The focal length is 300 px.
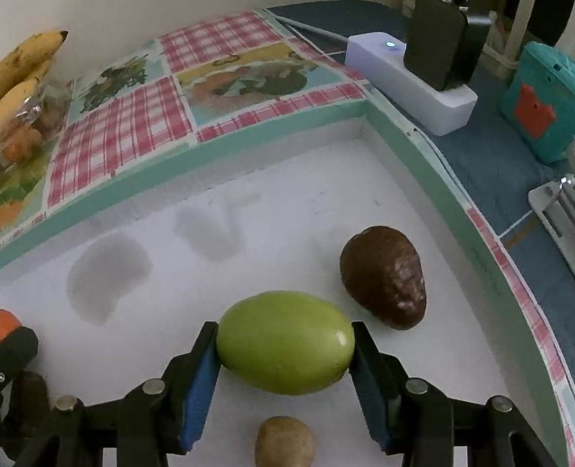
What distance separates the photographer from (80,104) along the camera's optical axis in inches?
9.72

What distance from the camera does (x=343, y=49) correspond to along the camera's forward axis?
25.2 cm

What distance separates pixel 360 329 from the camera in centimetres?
10.5

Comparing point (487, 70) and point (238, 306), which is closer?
point (238, 306)

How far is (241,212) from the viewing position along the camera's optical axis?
156 millimetres

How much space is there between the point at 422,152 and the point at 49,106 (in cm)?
31.0

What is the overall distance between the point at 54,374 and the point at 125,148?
154mm

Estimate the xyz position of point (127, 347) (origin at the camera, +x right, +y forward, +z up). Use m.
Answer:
(-0.077, 0.123, -0.054)

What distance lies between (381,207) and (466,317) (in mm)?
72

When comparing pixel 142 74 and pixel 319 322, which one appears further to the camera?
pixel 142 74

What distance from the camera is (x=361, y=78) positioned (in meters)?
0.207

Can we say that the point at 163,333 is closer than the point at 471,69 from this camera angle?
Yes

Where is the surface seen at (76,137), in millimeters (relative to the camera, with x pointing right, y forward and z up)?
(-184, 208, 87)

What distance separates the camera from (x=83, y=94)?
25.8cm

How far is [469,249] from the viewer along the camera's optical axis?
123 mm

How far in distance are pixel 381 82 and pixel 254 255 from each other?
0.171m

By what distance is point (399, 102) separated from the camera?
204 mm
